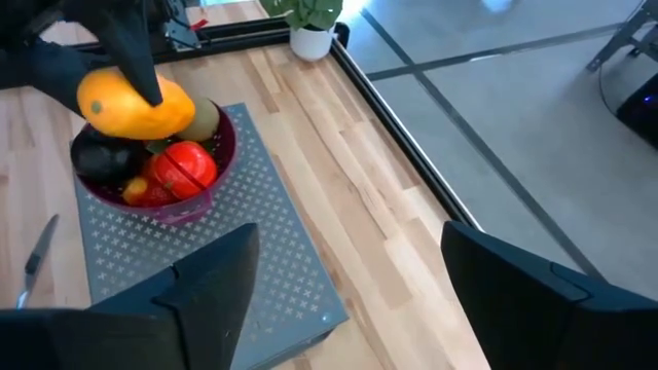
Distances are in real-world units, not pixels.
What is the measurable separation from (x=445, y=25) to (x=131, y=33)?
2784 millimetres

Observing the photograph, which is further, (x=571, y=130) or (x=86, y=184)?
(x=571, y=130)

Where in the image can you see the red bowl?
(228,147)

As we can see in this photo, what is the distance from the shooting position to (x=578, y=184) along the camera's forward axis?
1.879 meters

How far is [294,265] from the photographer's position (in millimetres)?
358

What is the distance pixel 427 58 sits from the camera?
7.540 feet

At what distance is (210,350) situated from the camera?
0.236ft

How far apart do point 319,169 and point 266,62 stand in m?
0.301

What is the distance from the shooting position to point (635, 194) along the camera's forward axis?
6.227 ft

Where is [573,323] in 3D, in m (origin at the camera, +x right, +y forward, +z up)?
(0.044, 0.059, -0.025)

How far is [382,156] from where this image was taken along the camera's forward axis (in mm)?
638

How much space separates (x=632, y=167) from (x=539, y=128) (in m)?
0.589

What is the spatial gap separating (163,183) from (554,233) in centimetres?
190.0

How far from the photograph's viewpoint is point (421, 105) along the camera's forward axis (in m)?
2.028

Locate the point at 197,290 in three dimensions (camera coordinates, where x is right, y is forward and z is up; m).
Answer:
(-0.026, 0.066, -0.021)

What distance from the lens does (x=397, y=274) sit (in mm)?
514

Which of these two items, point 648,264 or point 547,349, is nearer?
point 547,349

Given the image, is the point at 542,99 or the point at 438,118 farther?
the point at 542,99

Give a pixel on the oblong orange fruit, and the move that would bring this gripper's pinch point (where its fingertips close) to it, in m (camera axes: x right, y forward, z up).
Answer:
(134, 105), offset (-0.151, 0.133, 0.075)
